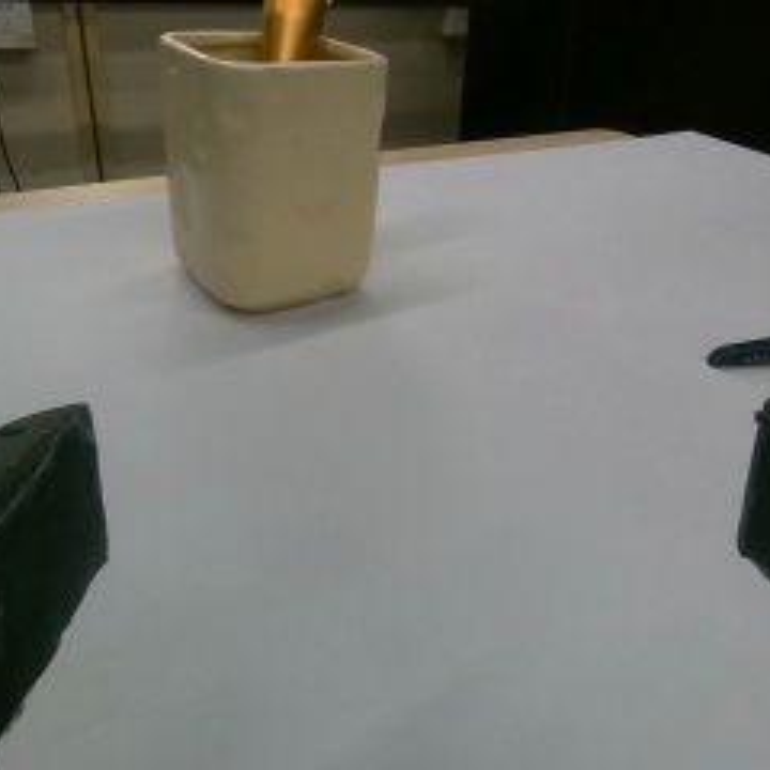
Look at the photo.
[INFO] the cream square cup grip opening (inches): 3.7
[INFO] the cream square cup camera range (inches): 10.7
